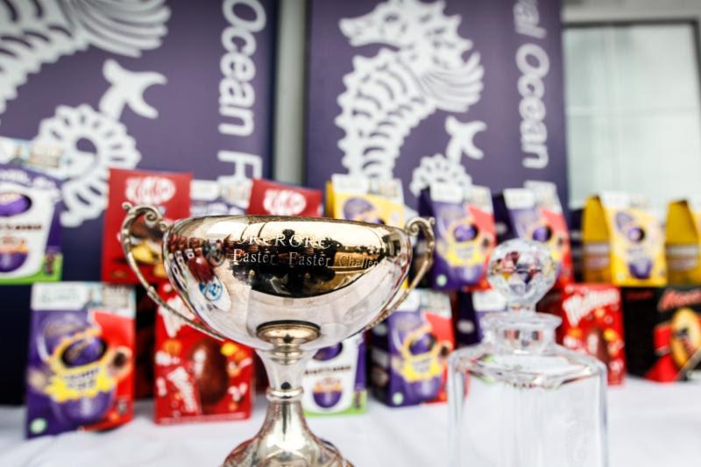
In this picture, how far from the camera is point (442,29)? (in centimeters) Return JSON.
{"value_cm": 87.6}
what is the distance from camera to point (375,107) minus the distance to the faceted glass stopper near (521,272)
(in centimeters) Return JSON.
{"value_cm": 44.8}
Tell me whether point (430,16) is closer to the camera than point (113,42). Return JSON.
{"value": false}
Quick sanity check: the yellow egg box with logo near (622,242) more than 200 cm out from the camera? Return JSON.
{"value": false}
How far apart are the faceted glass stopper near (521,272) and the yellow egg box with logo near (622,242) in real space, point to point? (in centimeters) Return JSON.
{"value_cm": 44.3}
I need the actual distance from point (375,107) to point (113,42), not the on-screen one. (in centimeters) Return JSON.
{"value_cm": 38.7}
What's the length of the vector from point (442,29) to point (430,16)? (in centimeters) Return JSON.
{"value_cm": 2.9}
